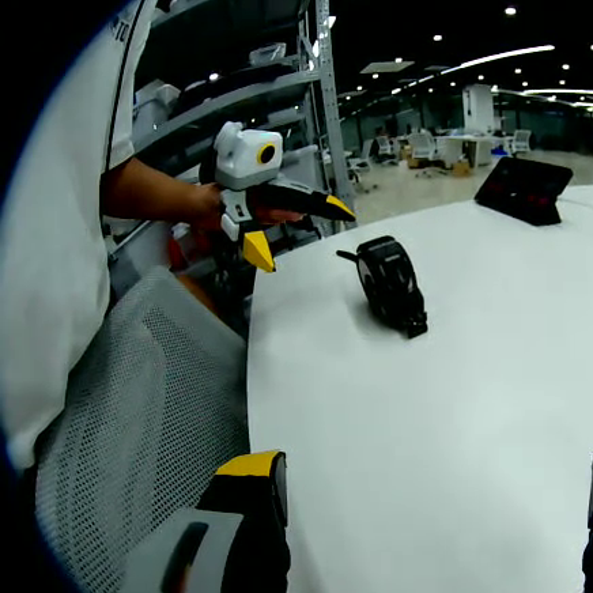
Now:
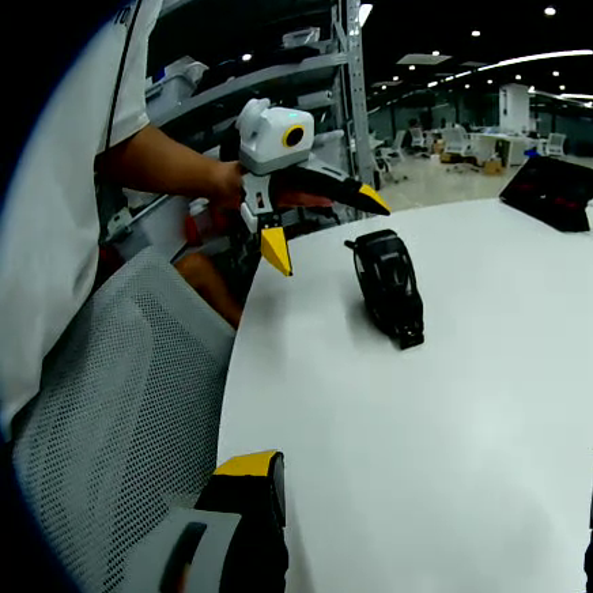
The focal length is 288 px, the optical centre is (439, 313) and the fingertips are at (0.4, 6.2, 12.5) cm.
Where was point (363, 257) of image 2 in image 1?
[368, 261]
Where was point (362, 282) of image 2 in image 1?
[366, 284]
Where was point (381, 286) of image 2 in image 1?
[387, 284]
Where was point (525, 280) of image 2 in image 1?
[508, 272]
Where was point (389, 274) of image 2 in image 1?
[394, 273]
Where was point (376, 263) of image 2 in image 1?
[381, 264]
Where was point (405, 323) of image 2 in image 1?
[410, 315]
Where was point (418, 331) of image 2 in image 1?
[422, 321]
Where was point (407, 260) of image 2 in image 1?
[407, 260]
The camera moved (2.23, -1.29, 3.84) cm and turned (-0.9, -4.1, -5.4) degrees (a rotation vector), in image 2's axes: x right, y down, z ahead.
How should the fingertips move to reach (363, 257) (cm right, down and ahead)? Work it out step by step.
In image 1: (368, 261)
Lens distortion: small
With the camera's turn undone = (368, 261) rotated by (0.9, 4.1, 5.4) degrees = (395, 252)
Disparity in x = 395 − 363 = 32 px
Pixels from centre = 395 − 439 = -44 px
Depth = (focal length × move right − pixels from centre × move ahead) ÷ disparity = (288 × 2.23 − (-44) × 3.84) ÷ 32 = (642.24 − (-168.96)) ÷ 32 = 811.2 ÷ 32 = 25.4 cm
Right of the camera ≈ -6.9 cm
Down from the camera ≈ -5.1 cm
From the fingertips = (right, down, depth) − fingertips = (-6.9, -5.1, 25.4) − (0.4, 6.2, 12.5) = (-7.3, -11.3, 12.9) cm
Between the fingers? no
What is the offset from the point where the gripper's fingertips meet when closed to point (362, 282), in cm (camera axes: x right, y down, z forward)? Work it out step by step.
In image 1: (366, 284)
Lens distortion: small
With the camera's turn undone = (366, 284) rotated by (0.9, 4.1, 5.4) degrees = (391, 274)
Disparity in x = 391 − 362 = 29 px
Pixels from centre = 391 − 439 = -48 px
Depth = (focal length × move right − pixels from centre × move ahead) ÷ disparity = (288 × 2.23 − (-48) × 3.84) ÷ 29 = (642.24 − (-184.32)) ÷ 29 = 826.56 ÷ 29 = 28.5 cm
Right of the camera ≈ -7.9 cm
Down from the camera ≈ -3.2 cm
From the fingertips = (right, down, depth) − fingertips = (-7.9, -3.2, 28.5) − (0.4, 6.2, 12.5) = (-8.3, -9.4, 16.0) cm
Between the fingers? no
